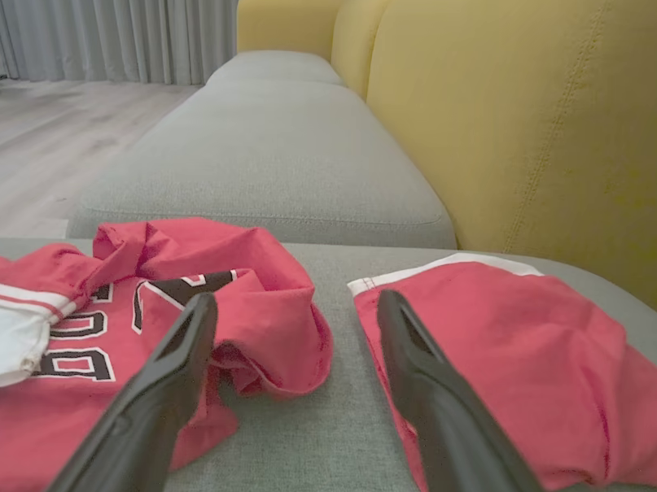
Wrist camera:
The yellow backrest at <584, 111> appears at a camera distance of 46.4 centimetres.
Going straight from point <166, 308> to the yellow backrest at <584, 111> covers 47.7 centimetres.
The estimated depth of point <166, 308> from the camera is 21.5 centimetres.
From the look of it, point <570, 474> is 17.5 centimetres from the camera.
The scene depth at point <357, 398> is 22.4 centimetres.
The distance from the camera to point <297, 468> comes out to 18.4 centimetres.
